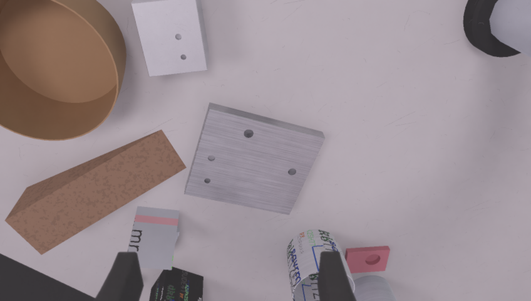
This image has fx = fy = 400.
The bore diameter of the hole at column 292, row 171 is 0.4 inches.
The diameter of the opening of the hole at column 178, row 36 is 0.2 inches.
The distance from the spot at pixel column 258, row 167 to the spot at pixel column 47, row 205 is 9.1 inches.
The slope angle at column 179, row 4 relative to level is 0 deg.
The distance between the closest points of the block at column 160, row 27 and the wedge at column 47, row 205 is 3.2 inches.
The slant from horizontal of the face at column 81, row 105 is 81 deg.
